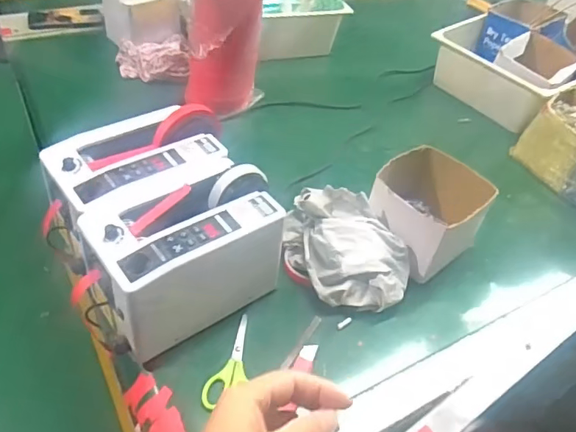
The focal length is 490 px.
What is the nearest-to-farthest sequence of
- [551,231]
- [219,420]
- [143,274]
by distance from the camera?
[219,420] < [143,274] < [551,231]

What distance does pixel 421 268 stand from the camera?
2.290ft

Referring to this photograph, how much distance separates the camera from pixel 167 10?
42.23 inches

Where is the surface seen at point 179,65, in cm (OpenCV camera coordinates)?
(-22.1, -30.9, 100.1)

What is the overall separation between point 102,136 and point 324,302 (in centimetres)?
37.8

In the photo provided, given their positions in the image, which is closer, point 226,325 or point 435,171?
point 226,325

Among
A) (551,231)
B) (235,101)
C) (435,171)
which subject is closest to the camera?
(435,171)

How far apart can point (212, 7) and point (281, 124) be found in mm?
260

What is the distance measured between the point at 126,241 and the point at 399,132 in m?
0.609

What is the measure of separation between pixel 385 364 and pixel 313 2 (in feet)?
2.702

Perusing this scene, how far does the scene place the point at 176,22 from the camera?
108.4cm

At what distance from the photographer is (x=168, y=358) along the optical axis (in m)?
0.604

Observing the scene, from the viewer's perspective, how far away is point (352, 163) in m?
0.886

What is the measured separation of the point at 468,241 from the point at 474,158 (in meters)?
0.249

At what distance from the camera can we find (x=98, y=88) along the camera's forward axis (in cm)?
100.6

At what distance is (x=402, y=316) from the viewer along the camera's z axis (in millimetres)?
681

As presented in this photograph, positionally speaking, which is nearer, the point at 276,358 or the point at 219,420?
the point at 219,420

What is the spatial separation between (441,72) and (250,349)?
0.790 meters

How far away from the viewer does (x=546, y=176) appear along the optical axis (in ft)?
3.033

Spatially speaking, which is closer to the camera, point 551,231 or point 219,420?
point 219,420

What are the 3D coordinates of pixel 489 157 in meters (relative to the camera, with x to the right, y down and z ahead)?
(0.383, -0.112, 0.943)

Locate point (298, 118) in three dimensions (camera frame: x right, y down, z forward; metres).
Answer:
(0.021, -0.198, 0.997)

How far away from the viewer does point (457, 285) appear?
75.1 centimetres
